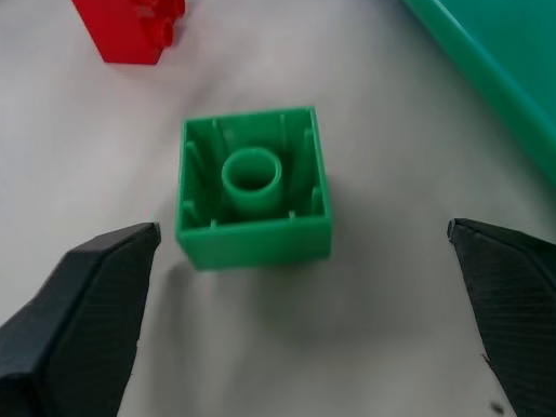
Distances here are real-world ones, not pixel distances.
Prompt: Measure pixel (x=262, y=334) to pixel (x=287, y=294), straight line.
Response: around 11 mm

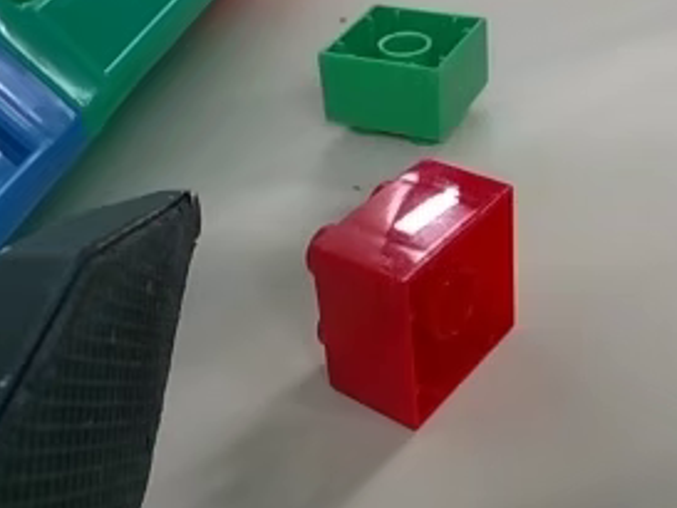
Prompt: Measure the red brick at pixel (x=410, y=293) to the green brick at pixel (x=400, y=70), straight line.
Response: around 100 mm

